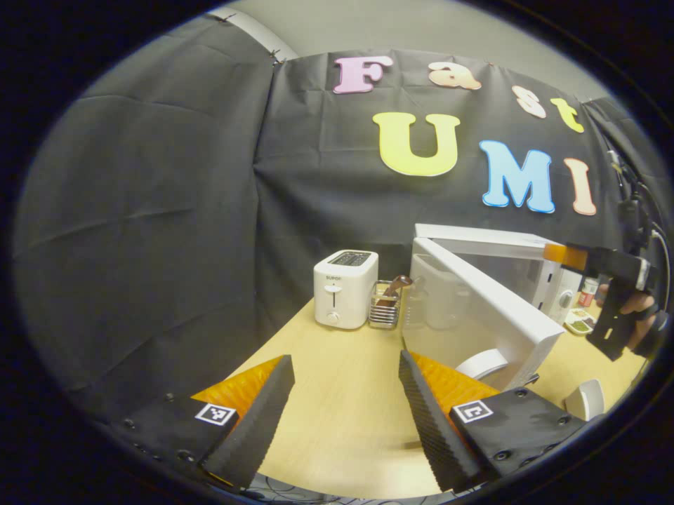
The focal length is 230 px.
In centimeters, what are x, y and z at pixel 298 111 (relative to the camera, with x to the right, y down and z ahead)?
(-17.8, -71.7, 81.1)

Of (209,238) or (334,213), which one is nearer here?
(209,238)

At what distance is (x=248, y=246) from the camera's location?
0.85 meters

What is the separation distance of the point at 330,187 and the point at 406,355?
2.586ft

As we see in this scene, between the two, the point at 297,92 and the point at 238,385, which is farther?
the point at 297,92

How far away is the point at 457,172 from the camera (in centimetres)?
72.0

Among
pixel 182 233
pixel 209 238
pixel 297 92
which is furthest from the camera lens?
pixel 297 92

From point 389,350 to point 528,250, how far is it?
1.283ft

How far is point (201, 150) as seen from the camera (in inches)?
22.92

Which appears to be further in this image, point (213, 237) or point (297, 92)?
point (297, 92)

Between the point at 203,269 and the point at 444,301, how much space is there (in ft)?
2.32

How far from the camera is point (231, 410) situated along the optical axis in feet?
0.21

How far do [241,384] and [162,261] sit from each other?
61.8cm

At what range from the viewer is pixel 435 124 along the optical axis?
2.306 ft

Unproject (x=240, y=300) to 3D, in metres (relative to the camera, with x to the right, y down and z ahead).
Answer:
(-0.385, 0.214, 0.815)

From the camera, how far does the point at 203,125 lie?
558 mm

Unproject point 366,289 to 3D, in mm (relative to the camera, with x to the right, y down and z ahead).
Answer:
(73, 103, 541)

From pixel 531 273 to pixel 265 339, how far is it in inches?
41.91

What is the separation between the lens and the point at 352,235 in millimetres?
854

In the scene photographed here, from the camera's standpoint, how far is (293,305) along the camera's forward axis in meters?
1.01

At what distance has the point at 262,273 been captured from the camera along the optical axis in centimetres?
94.7

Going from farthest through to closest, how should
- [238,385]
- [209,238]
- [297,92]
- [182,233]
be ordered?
[297,92] > [209,238] > [182,233] > [238,385]

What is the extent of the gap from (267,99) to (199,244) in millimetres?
834
